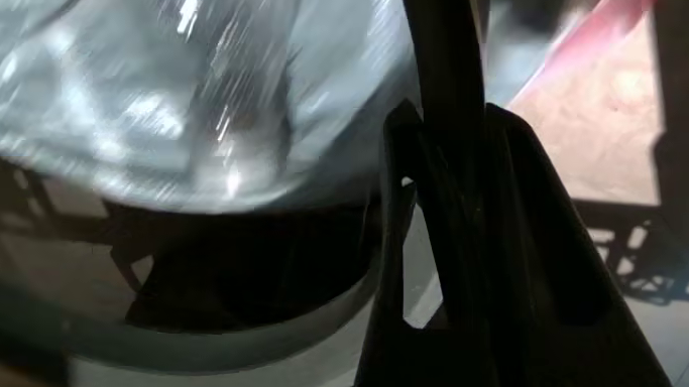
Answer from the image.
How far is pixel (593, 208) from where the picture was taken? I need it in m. 0.639 metres.
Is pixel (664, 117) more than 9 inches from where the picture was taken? Yes.
